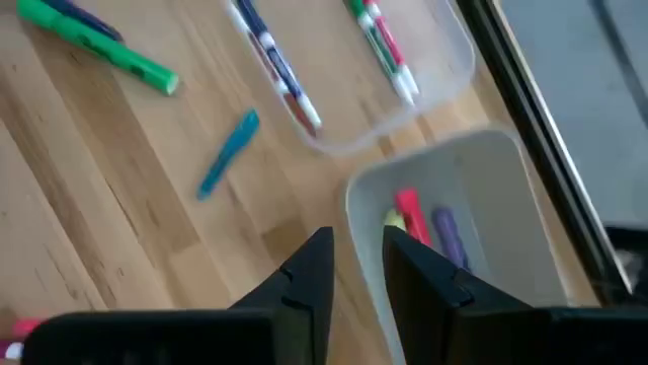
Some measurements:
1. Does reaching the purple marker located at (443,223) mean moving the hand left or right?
The answer is right.
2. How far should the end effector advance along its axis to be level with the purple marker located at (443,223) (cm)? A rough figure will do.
Close to 17 cm.
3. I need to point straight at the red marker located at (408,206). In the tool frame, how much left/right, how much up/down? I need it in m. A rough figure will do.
To line the gripper up with the red marker located at (408,206) in its own frame, it should move 0.06 m to the right and 0.06 m down.
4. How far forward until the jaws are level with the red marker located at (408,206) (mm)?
The red marker located at (408,206): 167 mm.
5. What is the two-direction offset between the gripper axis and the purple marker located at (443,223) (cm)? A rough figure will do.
The gripper should go 9 cm to the right and 8 cm down.
